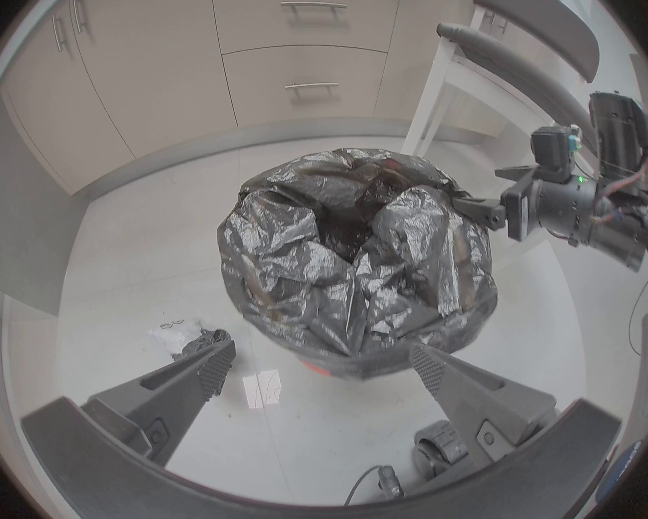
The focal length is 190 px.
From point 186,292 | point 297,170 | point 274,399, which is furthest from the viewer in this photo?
point 186,292

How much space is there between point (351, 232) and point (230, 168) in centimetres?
52.1

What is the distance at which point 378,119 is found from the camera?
0.604m

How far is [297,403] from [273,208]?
346 millimetres

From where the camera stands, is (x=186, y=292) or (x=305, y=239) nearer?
(x=305, y=239)

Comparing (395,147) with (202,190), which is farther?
(395,147)

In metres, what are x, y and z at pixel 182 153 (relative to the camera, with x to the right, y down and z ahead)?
(-0.513, -0.381, 0.513)

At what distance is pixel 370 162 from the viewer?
0.189m

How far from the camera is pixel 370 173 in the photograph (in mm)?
198

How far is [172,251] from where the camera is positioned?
404mm

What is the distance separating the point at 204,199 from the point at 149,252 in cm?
22.0

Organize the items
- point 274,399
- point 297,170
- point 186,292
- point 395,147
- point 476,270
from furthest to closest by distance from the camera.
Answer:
point 395,147
point 186,292
point 274,399
point 297,170
point 476,270

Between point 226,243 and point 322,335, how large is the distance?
11.1cm

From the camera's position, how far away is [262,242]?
0.513ft

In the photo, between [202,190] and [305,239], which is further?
[202,190]

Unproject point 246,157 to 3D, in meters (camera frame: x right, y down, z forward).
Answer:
(-0.265, -0.349, 0.563)

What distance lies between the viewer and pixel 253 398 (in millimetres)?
296

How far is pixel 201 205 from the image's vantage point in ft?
1.538

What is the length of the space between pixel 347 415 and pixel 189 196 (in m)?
0.694

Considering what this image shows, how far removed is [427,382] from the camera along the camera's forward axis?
0.244 ft

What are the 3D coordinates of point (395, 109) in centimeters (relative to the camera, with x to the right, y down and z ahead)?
(26.0, -52.8, 52.8)

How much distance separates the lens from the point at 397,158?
182mm
